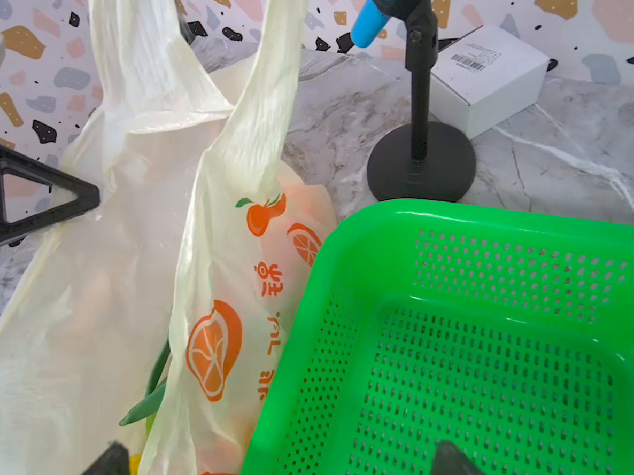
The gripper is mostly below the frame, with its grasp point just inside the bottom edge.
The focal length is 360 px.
In this image, the depth of the green basket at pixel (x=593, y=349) is roughly 28.4 centimeters.
Getting the fingertips onto the white box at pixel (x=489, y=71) requires moving 22.6 centimeters to the right, 8.0 centimeters up and 35.7 centimeters forward.
Lining my fingers up with the green basket takes a sideways move of 25.0 centimeters to the right.
